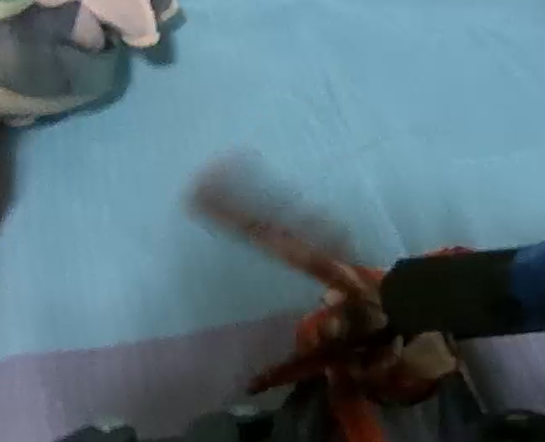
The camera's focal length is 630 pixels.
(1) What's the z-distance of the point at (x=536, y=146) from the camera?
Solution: 10 in
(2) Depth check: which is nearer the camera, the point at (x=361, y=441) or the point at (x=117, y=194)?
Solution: the point at (x=361, y=441)
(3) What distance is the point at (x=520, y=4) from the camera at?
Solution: 13 in
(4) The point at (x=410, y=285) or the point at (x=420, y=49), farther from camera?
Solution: the point at (x=420, y=49)
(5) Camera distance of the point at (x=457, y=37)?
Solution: 12 in
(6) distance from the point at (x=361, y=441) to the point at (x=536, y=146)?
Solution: 7 in
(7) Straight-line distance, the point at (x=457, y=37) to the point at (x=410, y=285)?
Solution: 8 in
